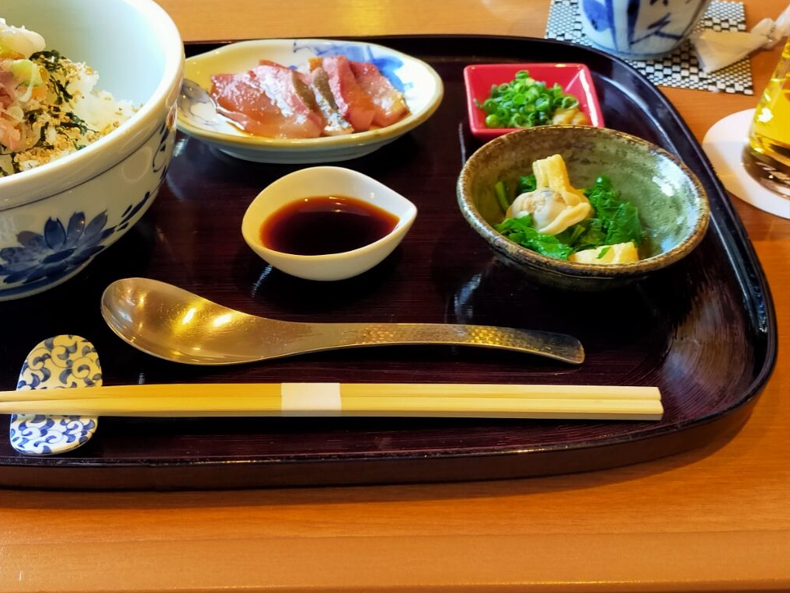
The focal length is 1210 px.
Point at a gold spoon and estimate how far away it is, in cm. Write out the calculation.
Location: (267, 336)
Edge pixels: (104, 316), (581, 348)
Size in the image = √((581 - 104)² + (348 - 316)²) = 478 px
Physical size ≈ 17.7 cm
Distance = focal length · physical size / size in the image = 1210 · 17.7 / 478 = 44.8 cm
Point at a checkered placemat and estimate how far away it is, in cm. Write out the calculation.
Location: (676, 59)
Edge pixels: (548, 17), (751, 69)
Size in the image = √((751 - 548)² + (69 - 17)²) = 210 px
Physical size ≈ 10.2 cm
Distance = focal length · physical size / size in the image = 1210 · 10.2 / 210 = 58.8 cm
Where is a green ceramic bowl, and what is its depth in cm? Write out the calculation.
Location: (587, 162)
Edge pixels: (460, 180), (708, 214)
Size in the image = √((708 - 460)² + (214 - 180)²) = 250 px
Physical size ≈ 9.9 cm
Distance = focal length · physical size / size in the image = 1210 · 9.9 / 250 = 47.9 cm
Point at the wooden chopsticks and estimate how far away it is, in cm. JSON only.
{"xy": [324, 398], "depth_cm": 42.2}
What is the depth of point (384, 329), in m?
0.448
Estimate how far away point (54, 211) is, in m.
0.420
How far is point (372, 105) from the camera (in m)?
0.540
